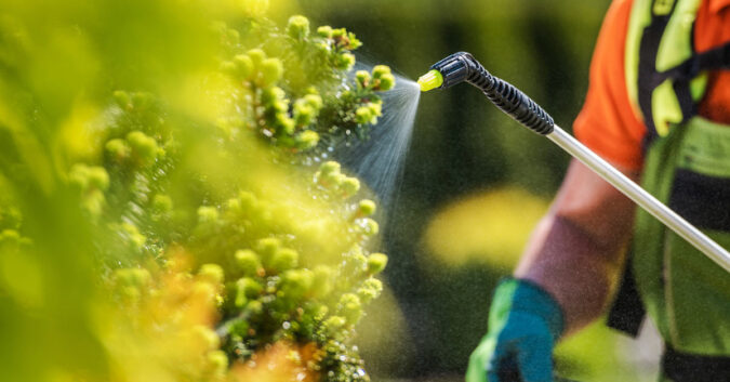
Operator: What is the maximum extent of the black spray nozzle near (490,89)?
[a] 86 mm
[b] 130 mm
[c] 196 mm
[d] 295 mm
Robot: b
